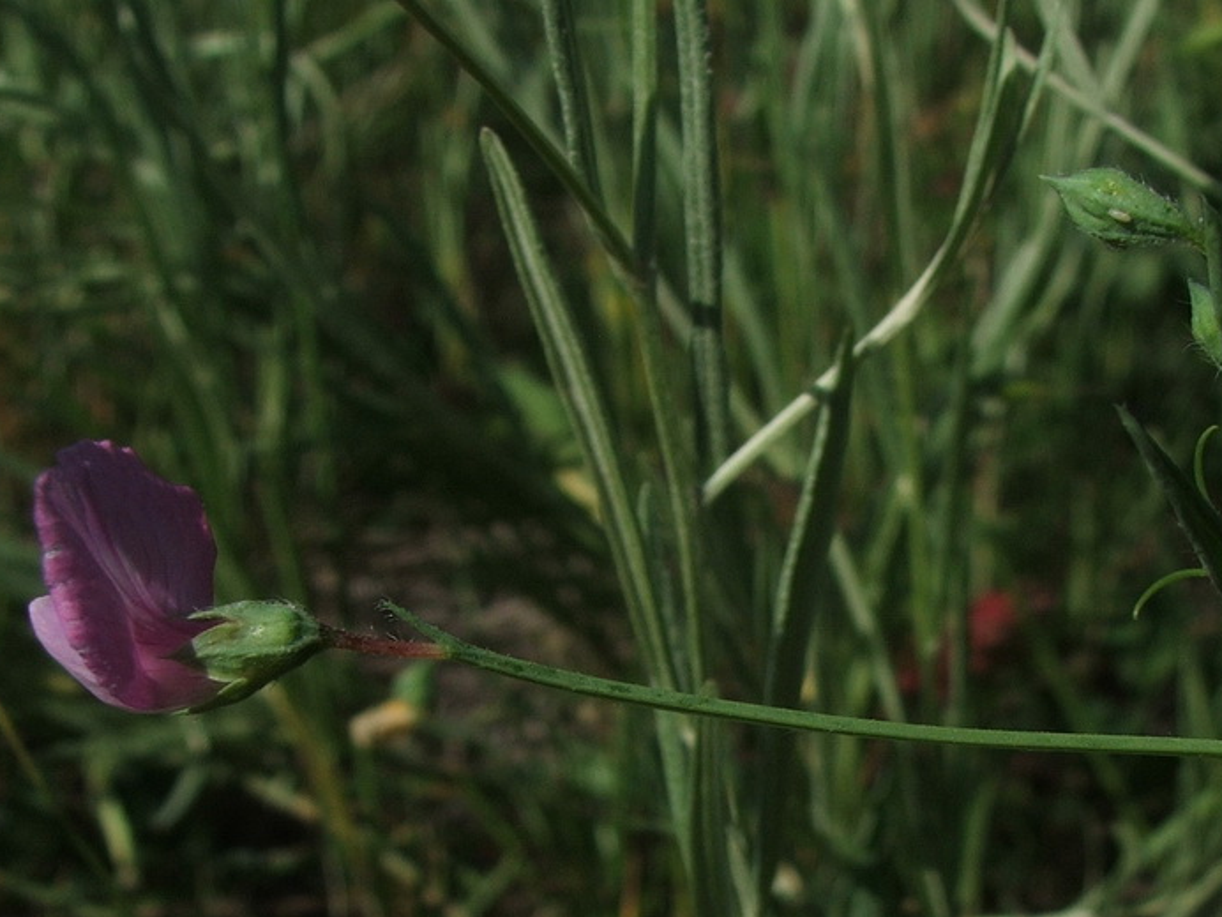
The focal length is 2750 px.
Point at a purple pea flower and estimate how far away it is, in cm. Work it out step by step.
Location: (150, 594)
Edge pixels: (39, 488), (260, 686)
Size in the image = sqrt((260 - 39)^2 + (686 - 488)^2) = 297 px
Physical size: about 1.4 cm
Depth = focal length * physical size / size in the image = 2750 * 1.4 / 297 = 13.0 cm
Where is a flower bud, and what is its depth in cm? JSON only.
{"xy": [1120, 209], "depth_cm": 12.5}
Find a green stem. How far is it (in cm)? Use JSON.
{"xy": [913, 735], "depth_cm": 12.2}
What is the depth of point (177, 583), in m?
0.133
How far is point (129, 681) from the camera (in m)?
0.129
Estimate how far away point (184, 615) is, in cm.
13.3
